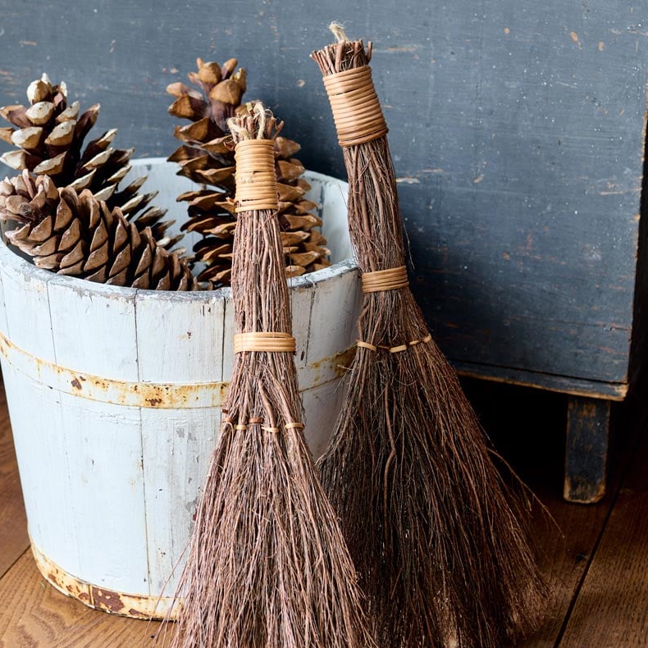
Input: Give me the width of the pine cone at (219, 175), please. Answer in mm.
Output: 97 mm
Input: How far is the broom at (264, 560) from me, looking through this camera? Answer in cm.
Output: 109.4 cm
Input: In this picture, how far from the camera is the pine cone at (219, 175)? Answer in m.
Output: 1.236 m
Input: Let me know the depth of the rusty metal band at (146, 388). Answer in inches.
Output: 45.4 in
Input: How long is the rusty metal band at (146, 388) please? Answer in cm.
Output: 22.9 cm
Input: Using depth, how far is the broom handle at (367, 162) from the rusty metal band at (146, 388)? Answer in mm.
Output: 219 mm
